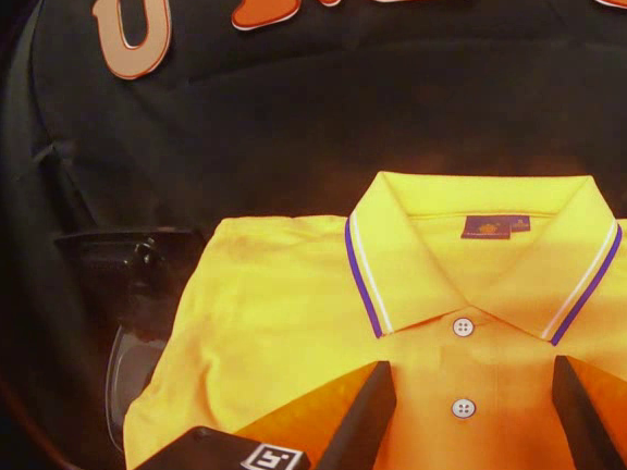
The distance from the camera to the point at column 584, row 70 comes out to 36.3 centimetres.
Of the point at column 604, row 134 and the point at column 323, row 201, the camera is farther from the point at column 323, row 201.
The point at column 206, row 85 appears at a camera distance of 62.4 centimetres.
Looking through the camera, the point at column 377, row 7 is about 41.9 centimetres away.
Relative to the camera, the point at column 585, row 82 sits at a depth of 37.6 centimetres.
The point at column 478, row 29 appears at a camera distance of 39.1 centimetres.
